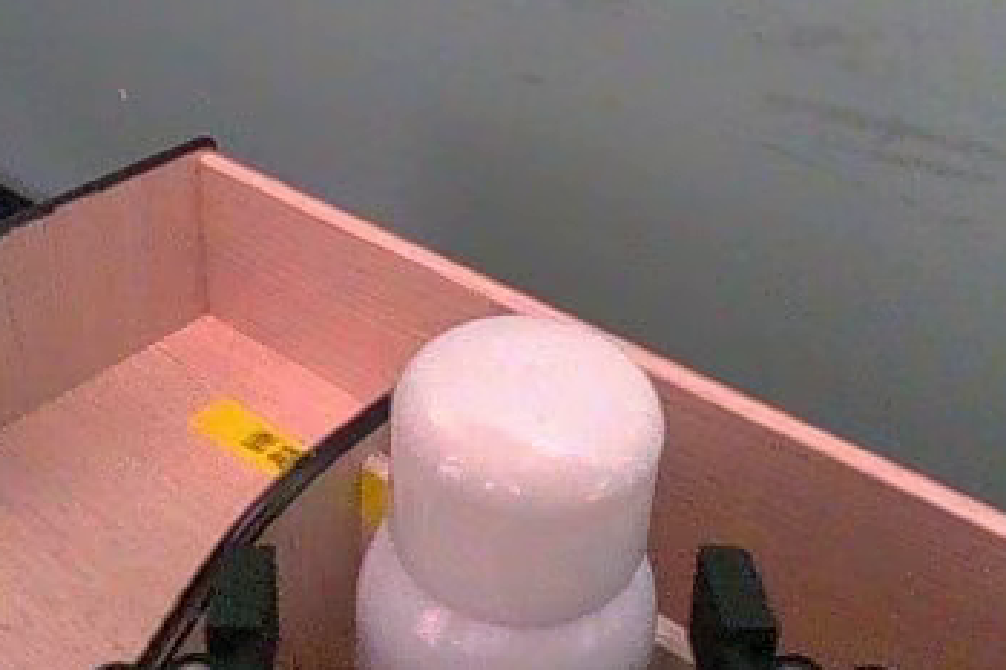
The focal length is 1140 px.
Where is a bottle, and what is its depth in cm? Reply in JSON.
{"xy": [507, 593], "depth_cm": 14.2}
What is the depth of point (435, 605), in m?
0.149
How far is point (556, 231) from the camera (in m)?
0.373
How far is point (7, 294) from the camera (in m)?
0.280
